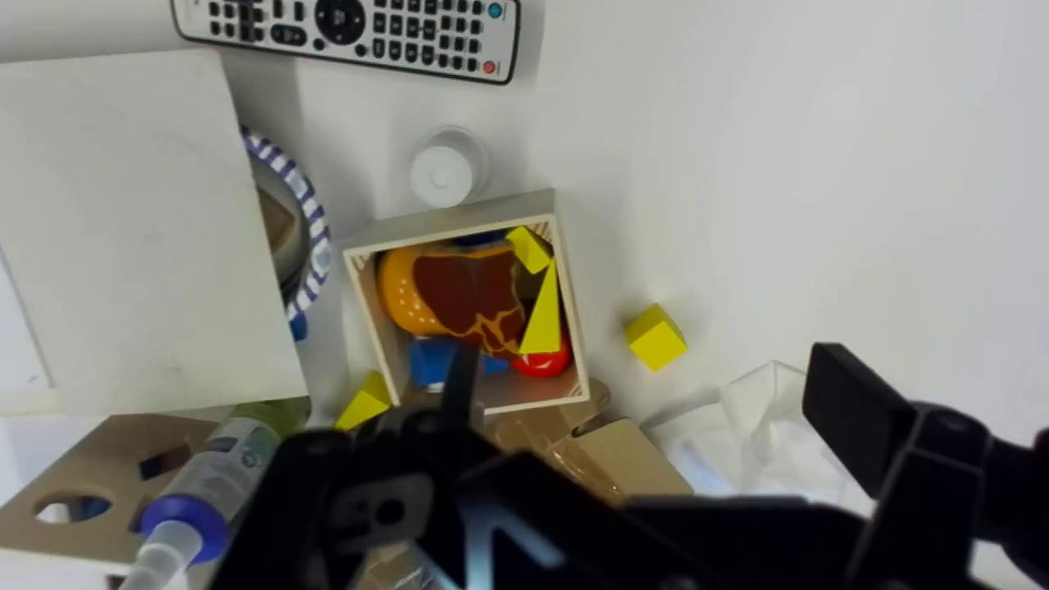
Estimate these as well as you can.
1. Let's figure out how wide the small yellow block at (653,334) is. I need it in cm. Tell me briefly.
About 3.3cm.
